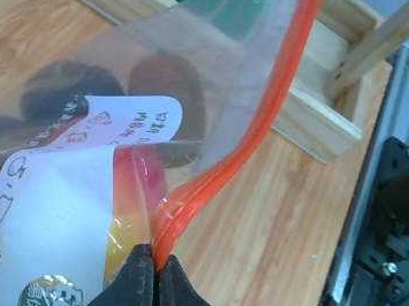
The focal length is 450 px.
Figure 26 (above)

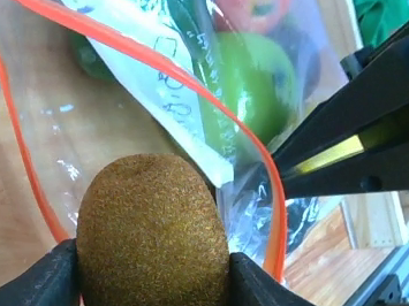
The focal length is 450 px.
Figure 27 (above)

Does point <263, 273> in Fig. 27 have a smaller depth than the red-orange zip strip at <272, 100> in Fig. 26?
Yes
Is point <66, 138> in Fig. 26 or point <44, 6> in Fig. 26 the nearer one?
Point <66, 138> in Fig. 26
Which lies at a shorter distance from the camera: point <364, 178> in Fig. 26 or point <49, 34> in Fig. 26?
Point <49, 34> in Fig. 26
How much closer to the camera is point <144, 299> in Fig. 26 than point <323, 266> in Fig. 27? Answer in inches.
13.0 inches
